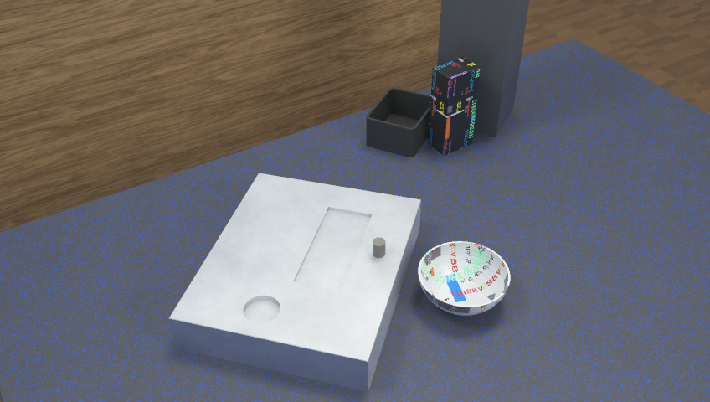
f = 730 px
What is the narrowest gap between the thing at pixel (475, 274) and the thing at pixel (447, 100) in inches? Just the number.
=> 7.2
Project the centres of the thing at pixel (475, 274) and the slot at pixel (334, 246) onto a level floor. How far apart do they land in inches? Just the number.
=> 4.9
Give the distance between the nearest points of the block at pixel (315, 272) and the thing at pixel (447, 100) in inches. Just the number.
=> 5.3
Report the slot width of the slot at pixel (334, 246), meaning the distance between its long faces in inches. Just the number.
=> 1.8
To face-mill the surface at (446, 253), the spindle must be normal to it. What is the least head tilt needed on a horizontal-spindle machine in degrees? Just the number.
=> 21
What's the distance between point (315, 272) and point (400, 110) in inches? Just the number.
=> 12.9
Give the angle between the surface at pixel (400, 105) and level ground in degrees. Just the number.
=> 90
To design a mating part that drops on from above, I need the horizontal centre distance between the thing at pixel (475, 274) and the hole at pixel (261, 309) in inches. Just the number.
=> 7.4
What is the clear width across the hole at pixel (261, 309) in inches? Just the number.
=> 1.3
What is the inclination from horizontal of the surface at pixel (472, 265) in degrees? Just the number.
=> 53
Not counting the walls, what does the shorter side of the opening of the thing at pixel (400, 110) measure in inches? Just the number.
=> 2.3
